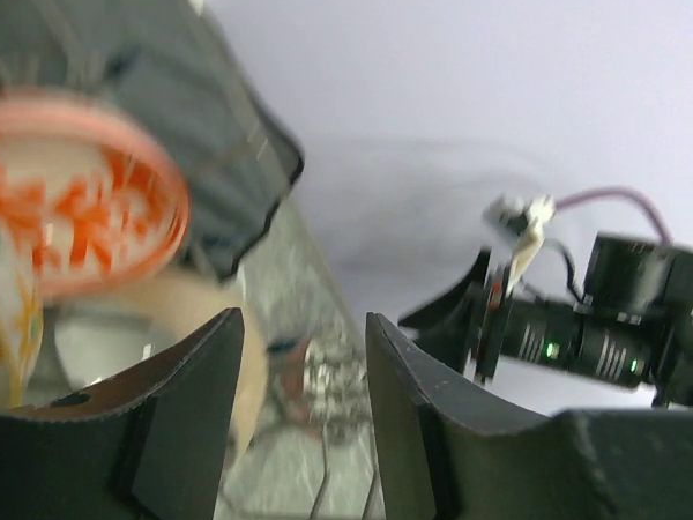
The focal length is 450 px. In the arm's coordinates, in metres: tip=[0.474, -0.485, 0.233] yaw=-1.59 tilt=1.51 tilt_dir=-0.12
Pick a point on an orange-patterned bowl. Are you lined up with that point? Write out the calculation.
Orange-patterned bowl: pixel (88, 194)
Spot straight below the gripper: (5, 410)
Offset right in the image ≈ -0.030 m (measured in the arm's xy plane; from this camera angle, the point appears right of the landing spot)
Offset up in the image ≈ 0.095 m
Image right, in the arm's axes = (cos(yaw), sin(yaw)) = (cos(-1.59), sin(-1.59)) = (-0.019, -1.000)
Image up, in the arm's axes = (-sin(yaw), cos(yaw)) = (1.000, -0.019)
Move = offset right × image right + offset up × image up = -0.030 × (-0.019, -1.000) + 0.095 × (1.000, -0.019) = (0.096, 0.028) m
Goal = tip + move = (0.474, -0.485) + (0.096, 0.028) = (0.570, -0.457) m
Distance to move = √(0.096² + 0.028²) = 0.100 m
Lined up (within 0.02 m)? 0.100 ≥ 0.02, so no
